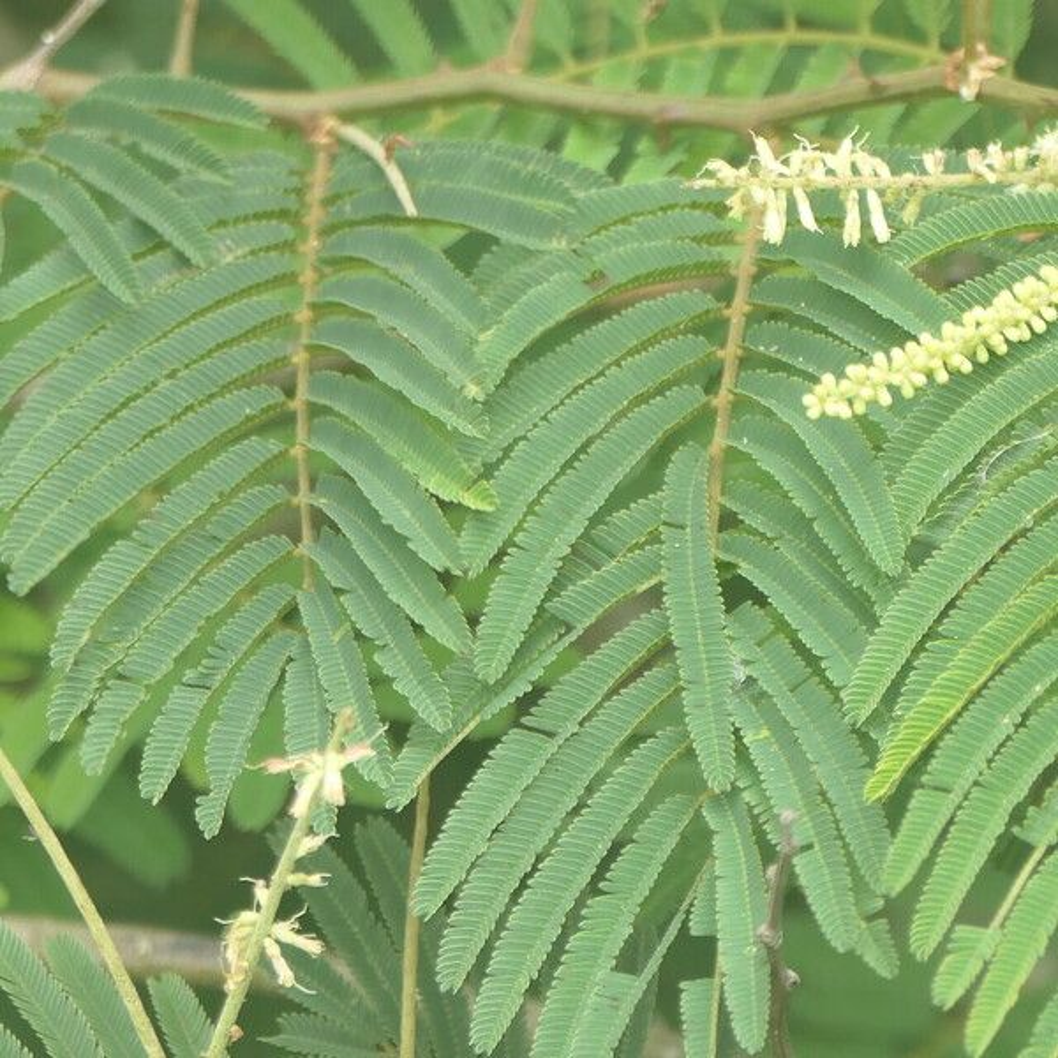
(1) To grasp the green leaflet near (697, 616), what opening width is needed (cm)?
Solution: Around 0.8 centimetres.
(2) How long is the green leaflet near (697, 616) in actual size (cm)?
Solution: Around 4.8 centimetres.
